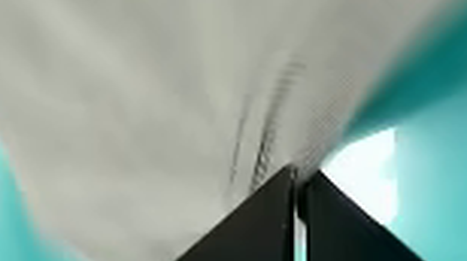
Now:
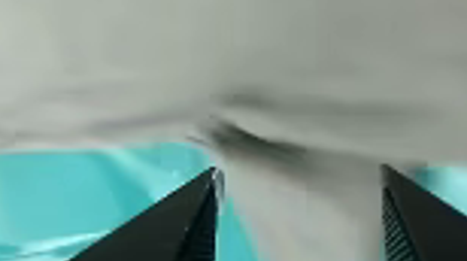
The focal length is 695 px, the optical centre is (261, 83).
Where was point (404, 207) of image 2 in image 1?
on the gripper
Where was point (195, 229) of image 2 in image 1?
on the gripper
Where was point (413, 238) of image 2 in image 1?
on the gripper
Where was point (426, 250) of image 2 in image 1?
on the gripper
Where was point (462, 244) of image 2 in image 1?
on the gripper
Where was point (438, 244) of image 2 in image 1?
on the gripper
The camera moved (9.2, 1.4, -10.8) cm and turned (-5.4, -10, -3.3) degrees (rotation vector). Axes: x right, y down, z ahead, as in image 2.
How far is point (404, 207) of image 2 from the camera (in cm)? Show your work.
Match in image 1: it moves with the camera, so can't triangulate
Estimated depth ~ 15.1 cm
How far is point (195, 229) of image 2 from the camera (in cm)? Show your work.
Match in image 1: it moves with the camera, so can't triangulate
Estimated depth ~ 14.0 cm
